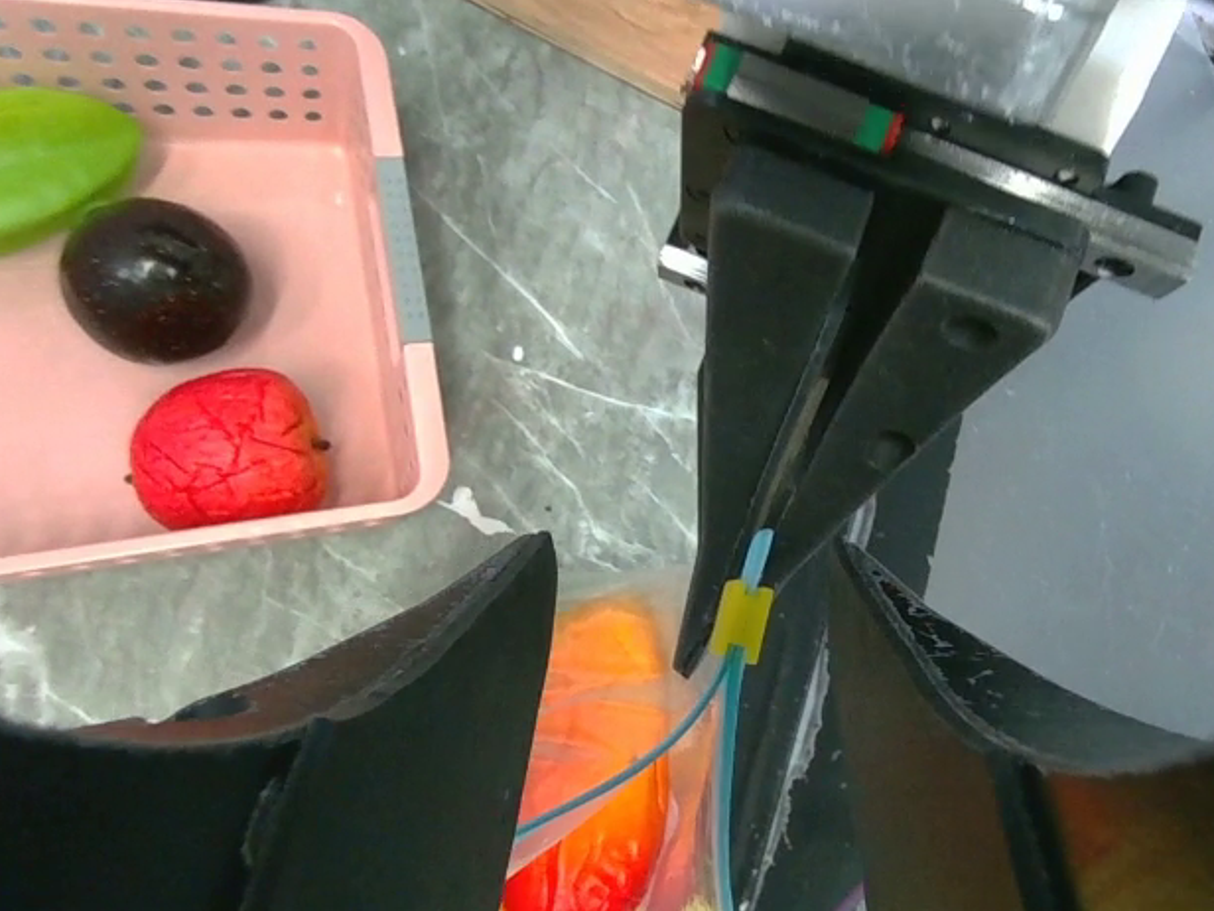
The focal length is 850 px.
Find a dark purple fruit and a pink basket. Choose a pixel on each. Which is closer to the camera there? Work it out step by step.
Dark purple fruit: at (154, 277), depth ≈ 31.9 cm
Pink basket: at (255, 83), depth ≈ 36.5 cm
Compare the depths: 31.9 < 36.5
Closer: dark purple fruit
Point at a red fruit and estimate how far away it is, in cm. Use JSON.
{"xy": [225, 444], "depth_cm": 30.7}
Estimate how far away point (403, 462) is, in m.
0.368
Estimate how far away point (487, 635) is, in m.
0.107
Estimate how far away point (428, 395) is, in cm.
32.5
